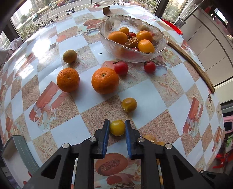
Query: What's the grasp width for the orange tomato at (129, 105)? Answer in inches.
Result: 0.9
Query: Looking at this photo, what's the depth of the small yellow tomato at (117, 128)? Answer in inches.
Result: 4.3
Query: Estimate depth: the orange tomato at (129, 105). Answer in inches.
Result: 4.7
